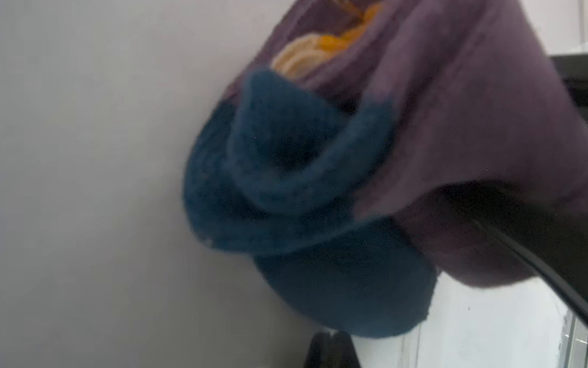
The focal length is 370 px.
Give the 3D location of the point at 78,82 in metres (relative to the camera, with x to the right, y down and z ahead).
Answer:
(-0.041, -0.019, 0.074)

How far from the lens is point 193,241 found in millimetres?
86

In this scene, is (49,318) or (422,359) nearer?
(49,318)

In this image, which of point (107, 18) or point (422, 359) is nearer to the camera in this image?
point (107, 18)

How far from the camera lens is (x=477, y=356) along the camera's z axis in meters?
0.152

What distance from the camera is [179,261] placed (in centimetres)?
8.5

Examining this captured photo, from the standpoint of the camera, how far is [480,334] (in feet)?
0.507

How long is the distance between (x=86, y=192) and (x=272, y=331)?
0.053m

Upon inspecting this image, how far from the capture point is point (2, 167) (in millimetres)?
68

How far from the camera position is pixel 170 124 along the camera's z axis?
8.4 cm

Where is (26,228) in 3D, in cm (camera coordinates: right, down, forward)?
(-4.6, 0.7, 6.9)

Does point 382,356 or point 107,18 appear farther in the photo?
point 382,356

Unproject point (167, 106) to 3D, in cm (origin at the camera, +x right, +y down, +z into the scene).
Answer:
(-2.8, -1.7, 8.4)

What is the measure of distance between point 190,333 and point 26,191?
0.041 meters

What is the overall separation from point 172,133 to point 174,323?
38 millimetres

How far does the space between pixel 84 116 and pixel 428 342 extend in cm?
12.6

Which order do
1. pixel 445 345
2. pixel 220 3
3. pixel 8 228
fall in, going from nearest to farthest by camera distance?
1. pixel 8 228
2. pixel 220 3
3. pixel 445 345

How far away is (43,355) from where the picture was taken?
0.231ft

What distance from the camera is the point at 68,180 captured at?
7.3 cm

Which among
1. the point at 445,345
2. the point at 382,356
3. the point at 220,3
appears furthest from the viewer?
the point at 445,345

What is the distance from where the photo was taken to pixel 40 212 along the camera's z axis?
7.1 centimetres

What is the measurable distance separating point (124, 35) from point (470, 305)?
0.503 ft
